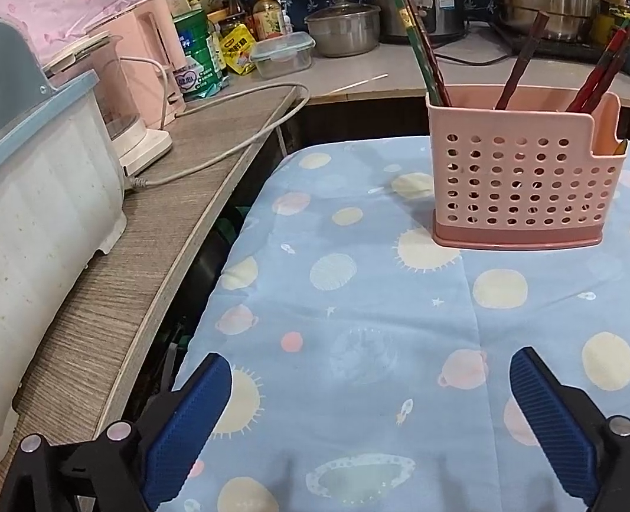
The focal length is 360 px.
The blue planet-print cloth @ x=397, y=315 to the pink perforated utensil holder @ x=525, y=179, how far? Tell me briefly.
Around 16.2 cm, point to point.

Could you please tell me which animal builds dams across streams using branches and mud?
Beavers build dams across streams using branches and mud.

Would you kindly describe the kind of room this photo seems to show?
It looks like a kitchen, with cookware and food containers on a counter.

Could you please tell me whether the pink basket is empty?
No, there are long, thin utensils standing in it.

please estimate depth for the blue planet-print cloth @ x=397, y=315
Tell me briefly.
30.2 cm, roughly.

Could you check if the pink perforated utensil holder @ x=525, y=179 is closer to the camera than 49 cm?
Yes.

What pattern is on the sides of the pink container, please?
Rows of small oval holes

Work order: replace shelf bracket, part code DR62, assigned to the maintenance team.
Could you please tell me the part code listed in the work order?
The part code listed is DR62.

